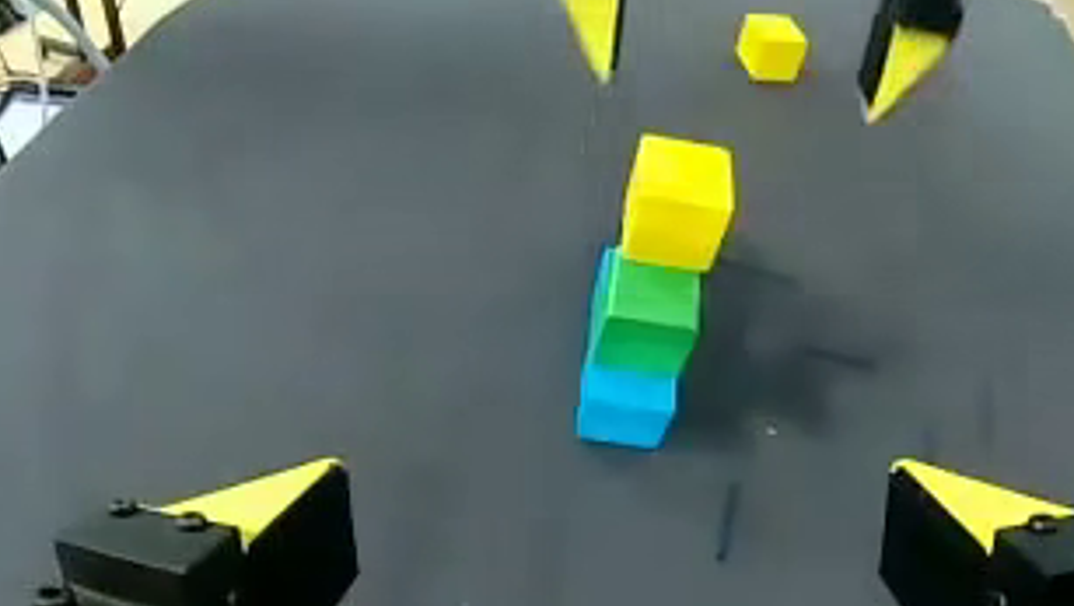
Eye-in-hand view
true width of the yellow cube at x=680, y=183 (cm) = 3.3
